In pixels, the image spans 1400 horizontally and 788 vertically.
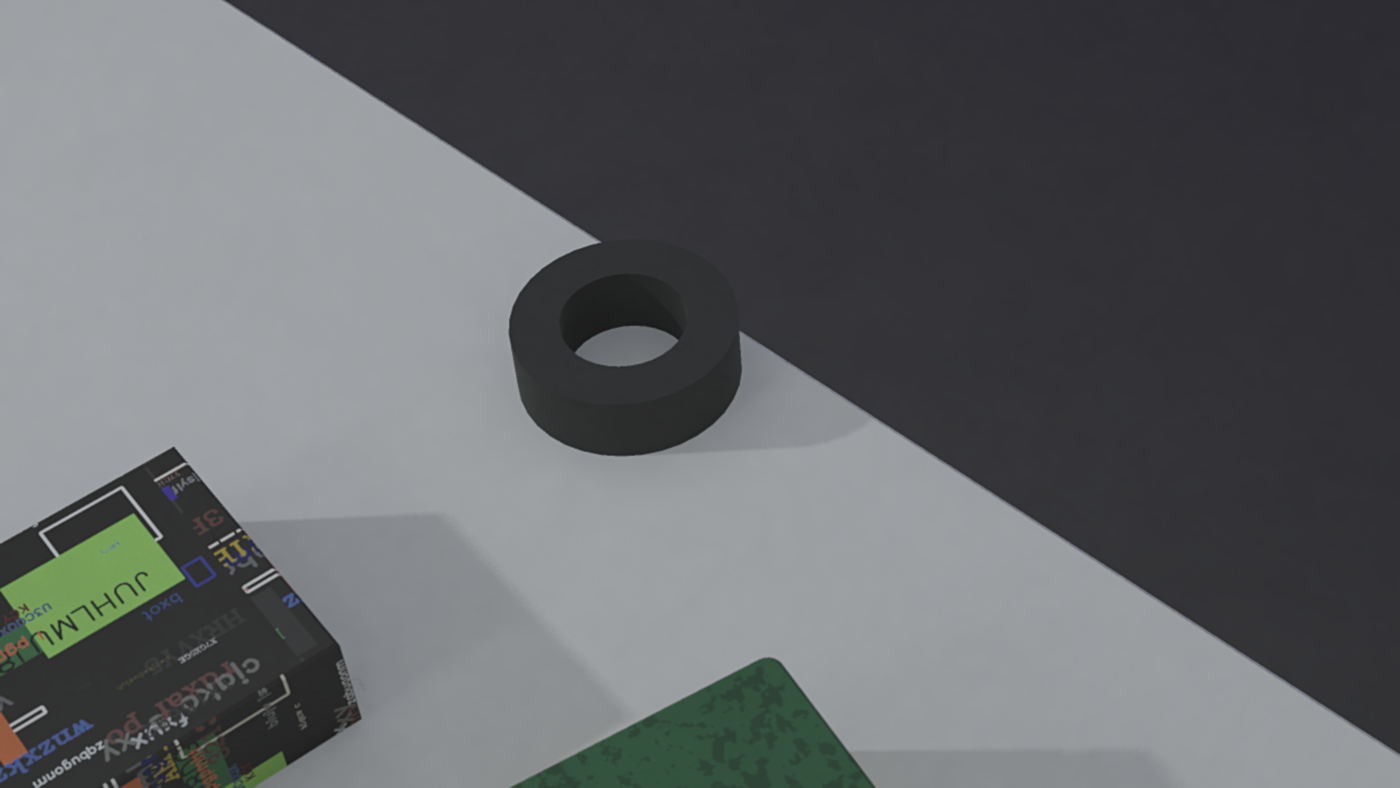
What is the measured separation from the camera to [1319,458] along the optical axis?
1.64 m

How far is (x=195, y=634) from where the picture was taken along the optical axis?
493 mm

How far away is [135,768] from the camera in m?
0.47

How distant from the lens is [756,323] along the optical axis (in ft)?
5.78

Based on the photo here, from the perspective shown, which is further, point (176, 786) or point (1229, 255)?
point (1229, 255)

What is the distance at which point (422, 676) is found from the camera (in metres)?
0.52

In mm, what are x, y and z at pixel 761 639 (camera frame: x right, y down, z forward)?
(14, 56, 519)

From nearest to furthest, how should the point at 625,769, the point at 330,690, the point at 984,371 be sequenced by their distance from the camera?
the point at 625,769, the point at 330,690, the point at 984,371

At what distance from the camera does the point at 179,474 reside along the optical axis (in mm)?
524

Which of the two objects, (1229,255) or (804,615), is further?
(1229,255)

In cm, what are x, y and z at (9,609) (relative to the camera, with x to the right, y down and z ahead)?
(-15.2, 4.7, 50.1)

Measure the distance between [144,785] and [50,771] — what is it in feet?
0.06

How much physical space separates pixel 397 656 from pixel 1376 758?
21.8cm

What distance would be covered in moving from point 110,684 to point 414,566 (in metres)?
0.08

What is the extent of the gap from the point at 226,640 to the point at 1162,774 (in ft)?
0.67

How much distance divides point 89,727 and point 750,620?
148 millimetres

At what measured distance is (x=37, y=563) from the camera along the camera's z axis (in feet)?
1.67

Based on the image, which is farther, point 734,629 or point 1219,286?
point 1219,286

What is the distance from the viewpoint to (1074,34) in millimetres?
1971

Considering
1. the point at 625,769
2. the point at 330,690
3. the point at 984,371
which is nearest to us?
the point at 625,769

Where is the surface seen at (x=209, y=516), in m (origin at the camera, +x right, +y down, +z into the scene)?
(-0.111, 0.028, 0.515)

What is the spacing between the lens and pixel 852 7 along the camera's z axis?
2015 millimetres

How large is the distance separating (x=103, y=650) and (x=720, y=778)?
0.460 feet
